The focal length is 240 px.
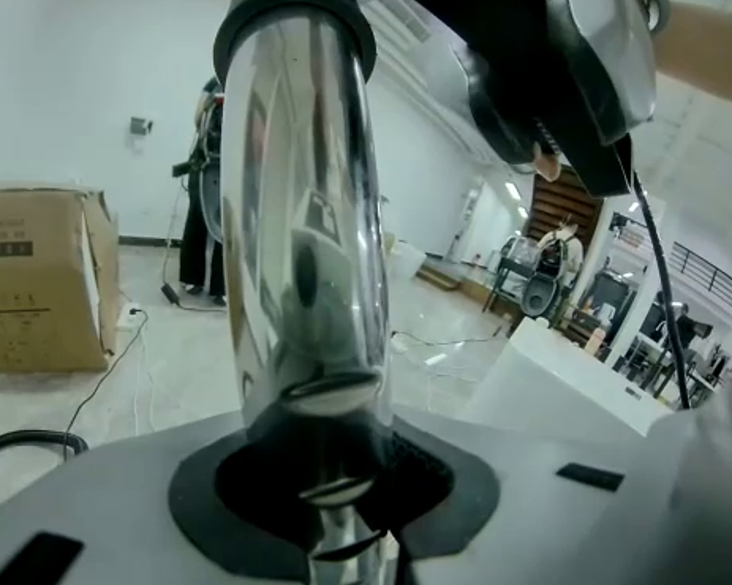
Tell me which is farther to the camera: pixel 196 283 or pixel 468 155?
pixel 468 155

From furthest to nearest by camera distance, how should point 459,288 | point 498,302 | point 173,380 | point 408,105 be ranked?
point 459,288 > point 498,302 > point 408,105 > point 173,380

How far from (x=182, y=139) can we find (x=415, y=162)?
305.6cm

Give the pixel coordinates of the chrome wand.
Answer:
(301,198)

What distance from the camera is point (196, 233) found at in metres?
1.164

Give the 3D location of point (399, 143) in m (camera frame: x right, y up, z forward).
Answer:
(0.508, 2.040, 2.981)

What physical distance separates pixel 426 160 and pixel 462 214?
2011 mm

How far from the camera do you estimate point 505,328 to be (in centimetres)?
308.2

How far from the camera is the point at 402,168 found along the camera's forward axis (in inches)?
127.34

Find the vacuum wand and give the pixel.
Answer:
[301, 231]

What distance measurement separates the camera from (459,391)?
1.399 meters

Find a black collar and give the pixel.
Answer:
(294, 3)

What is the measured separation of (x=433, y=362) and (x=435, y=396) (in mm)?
352

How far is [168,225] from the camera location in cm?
161.6

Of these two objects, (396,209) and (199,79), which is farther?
(396,209)

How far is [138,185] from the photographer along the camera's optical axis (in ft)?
4.246

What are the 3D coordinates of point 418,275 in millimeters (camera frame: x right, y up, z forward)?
(860, 270, 3941)

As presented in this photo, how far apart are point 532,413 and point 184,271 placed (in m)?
1.847

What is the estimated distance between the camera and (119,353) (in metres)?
0.658

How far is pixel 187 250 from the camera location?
3.889 feet
